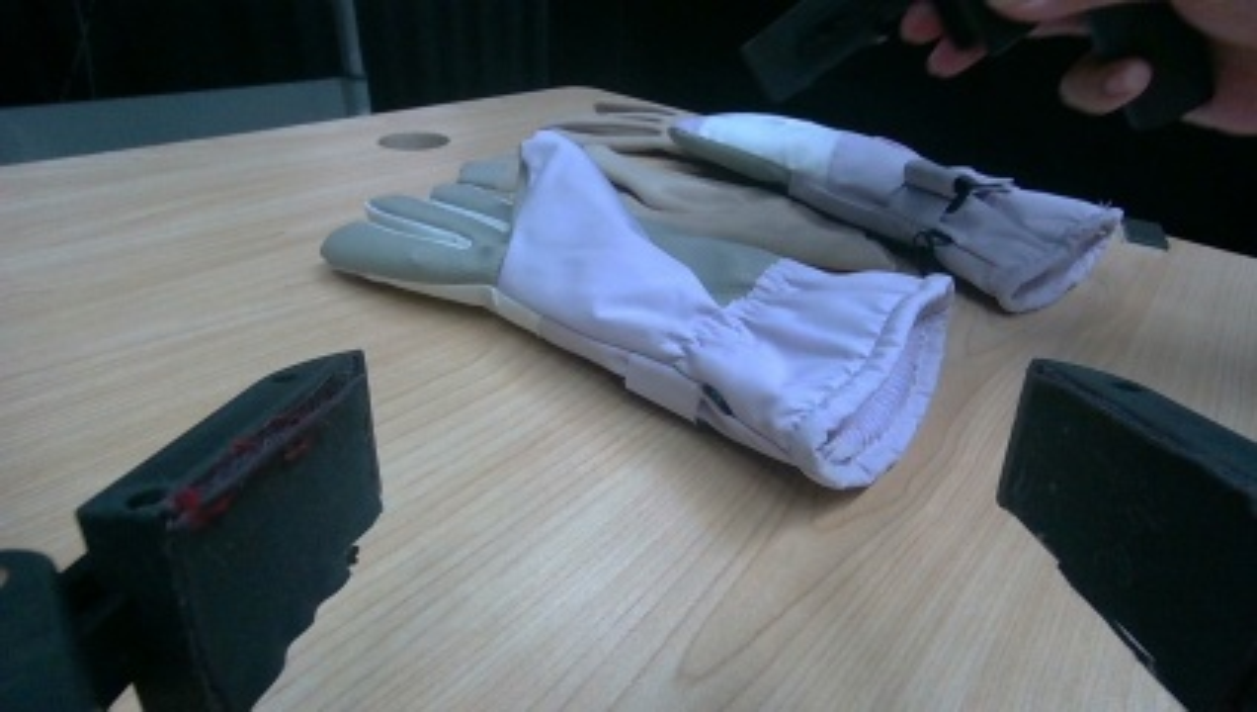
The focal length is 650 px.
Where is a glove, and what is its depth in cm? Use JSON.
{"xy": [1015, 238], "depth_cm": 28.4}
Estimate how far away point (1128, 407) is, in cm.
7.0
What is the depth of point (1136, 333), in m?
0.278
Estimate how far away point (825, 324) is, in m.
0.195
